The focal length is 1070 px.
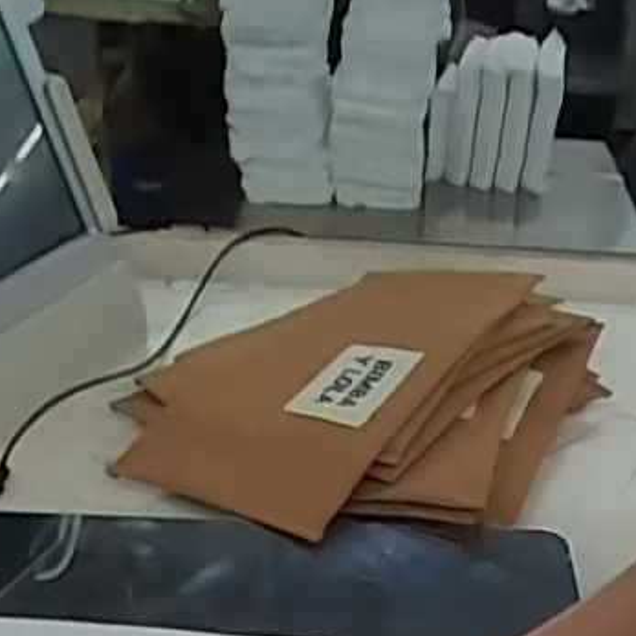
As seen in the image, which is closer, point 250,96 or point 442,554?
point 442,554

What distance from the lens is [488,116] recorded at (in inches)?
63.69

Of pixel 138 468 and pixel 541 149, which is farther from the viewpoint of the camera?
pixel 541 149

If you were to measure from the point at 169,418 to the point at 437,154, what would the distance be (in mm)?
1225

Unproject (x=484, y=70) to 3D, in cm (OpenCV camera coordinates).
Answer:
(25.2, -36.8, 164.1)

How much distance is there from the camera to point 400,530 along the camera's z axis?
428 mm

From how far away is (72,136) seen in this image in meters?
0.56

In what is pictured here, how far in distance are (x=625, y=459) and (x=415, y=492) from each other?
136mm

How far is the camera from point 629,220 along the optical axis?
5.777 ft

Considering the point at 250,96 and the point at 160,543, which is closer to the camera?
the point at 160,543

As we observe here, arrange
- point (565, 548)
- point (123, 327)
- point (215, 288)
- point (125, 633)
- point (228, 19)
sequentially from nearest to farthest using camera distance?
1. point (125, 633)
2. point (565, 548)
3. point (123, 327)
4. point (215, 288)
5. point (228, 19)

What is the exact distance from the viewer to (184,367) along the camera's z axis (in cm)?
54.5

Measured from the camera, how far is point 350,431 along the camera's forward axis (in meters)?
0.46

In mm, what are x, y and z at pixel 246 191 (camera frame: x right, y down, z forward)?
(-104, -186, 1653)

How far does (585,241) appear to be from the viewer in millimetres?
1757

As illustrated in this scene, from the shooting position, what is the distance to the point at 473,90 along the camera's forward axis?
1.64 meters

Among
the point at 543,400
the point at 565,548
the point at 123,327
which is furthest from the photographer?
the point at 123,327

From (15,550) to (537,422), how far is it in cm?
24.3

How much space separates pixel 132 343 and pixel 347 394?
0.496 feet

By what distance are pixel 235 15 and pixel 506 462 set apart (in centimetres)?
119.3

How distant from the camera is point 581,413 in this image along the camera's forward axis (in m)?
0.54

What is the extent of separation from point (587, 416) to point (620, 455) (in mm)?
30

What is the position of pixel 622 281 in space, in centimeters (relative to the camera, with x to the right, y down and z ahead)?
(18.5, -2.3, 64.8)
